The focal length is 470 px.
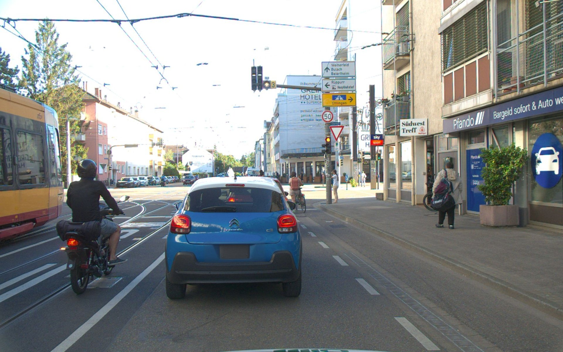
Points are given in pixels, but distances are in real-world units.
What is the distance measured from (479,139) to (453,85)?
1.96 meters

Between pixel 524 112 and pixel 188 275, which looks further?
pixel 524 112

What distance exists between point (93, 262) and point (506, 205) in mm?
9382

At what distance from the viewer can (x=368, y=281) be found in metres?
7.00

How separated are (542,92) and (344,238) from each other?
5.31 metres

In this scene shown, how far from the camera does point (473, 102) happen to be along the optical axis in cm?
1281

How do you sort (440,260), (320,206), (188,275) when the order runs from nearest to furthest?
(188,275)
(440,260)
(320,206)

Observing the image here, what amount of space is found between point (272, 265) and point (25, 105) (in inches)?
338

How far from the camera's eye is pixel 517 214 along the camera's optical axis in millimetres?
11380

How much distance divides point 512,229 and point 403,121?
7.88m

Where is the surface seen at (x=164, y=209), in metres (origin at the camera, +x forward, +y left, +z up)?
(20.63, 5.30, -1.50)

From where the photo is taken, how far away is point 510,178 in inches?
448

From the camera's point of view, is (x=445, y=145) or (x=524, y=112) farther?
(x=445, y=145)

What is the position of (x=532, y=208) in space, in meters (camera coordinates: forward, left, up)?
(11.42, -5.94, -0.80)

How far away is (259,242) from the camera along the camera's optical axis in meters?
5.54

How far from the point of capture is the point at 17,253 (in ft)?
31.4

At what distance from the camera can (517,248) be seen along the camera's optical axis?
843 centimetres

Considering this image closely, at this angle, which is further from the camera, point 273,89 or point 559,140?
point 273,89

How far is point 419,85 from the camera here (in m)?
18.5

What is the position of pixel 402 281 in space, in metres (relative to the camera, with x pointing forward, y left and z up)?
(6.99, -1.72, -1.53)

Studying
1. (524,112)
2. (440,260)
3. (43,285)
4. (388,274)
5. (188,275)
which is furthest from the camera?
(524,112)

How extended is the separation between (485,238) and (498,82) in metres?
4.10

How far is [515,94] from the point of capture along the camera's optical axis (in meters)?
10.9
